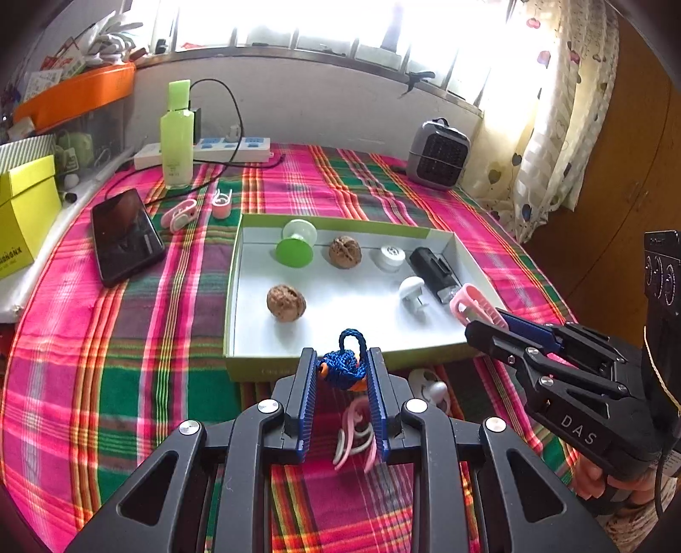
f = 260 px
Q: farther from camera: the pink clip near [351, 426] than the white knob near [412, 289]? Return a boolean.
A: False
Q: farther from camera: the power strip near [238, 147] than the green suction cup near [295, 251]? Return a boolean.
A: True
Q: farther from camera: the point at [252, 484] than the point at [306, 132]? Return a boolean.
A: False
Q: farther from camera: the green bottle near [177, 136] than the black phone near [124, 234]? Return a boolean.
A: True
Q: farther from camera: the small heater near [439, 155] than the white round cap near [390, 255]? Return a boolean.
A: True
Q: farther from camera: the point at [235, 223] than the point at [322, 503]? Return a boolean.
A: True
